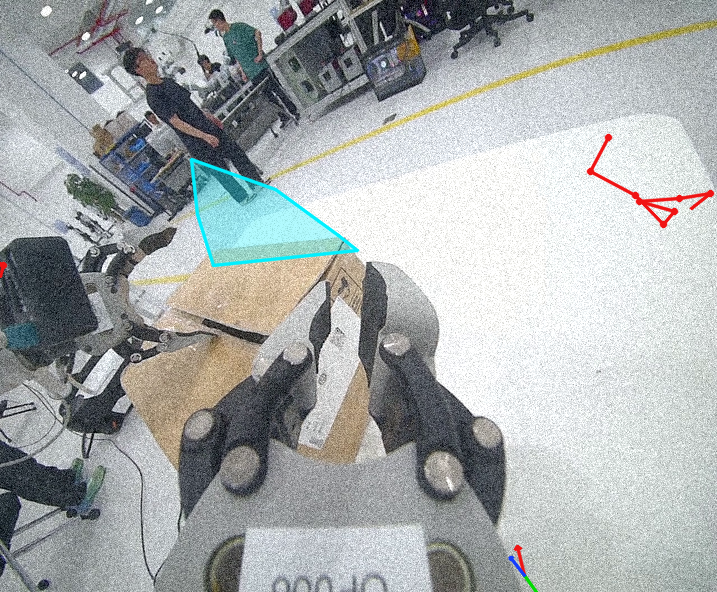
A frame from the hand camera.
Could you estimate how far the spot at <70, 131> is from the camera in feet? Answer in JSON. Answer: {"answer_ft": 14.9}
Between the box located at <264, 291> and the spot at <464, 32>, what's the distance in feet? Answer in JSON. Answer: {"answer_ft": 11.1}
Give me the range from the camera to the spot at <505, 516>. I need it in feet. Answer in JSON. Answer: {"answer_ft": 0.7}
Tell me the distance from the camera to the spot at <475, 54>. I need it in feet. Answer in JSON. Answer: {"answer_ft": 7.2}
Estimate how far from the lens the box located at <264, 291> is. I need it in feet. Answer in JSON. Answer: {"answer_ft": 0.9}
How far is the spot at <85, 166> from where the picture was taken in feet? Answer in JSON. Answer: {"answer_ft": 15.8}
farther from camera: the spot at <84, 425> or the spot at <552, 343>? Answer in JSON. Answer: {"answer": "spot at <84, 425>"}
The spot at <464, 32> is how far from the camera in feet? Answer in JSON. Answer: {"answer_ft": 7.7}
